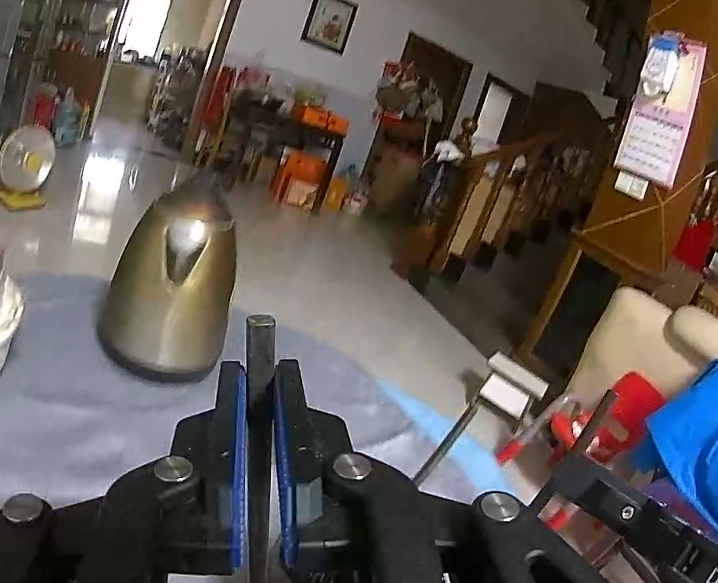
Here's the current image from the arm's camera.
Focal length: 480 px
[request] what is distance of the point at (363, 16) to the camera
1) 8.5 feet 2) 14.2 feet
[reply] 2
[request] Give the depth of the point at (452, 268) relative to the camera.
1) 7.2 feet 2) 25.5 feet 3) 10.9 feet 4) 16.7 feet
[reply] 3
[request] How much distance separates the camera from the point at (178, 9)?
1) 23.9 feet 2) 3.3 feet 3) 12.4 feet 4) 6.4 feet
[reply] 3
